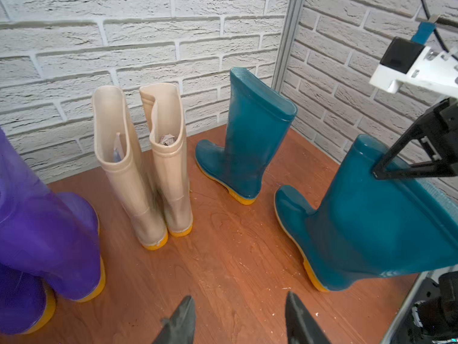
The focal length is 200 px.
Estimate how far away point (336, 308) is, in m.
0.416
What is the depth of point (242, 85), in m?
0.373
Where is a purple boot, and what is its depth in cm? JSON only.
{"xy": [32, 228], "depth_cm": 21.0}
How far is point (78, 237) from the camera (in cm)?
29.6
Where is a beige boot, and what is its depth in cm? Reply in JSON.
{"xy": [126, 172], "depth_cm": 24.9}
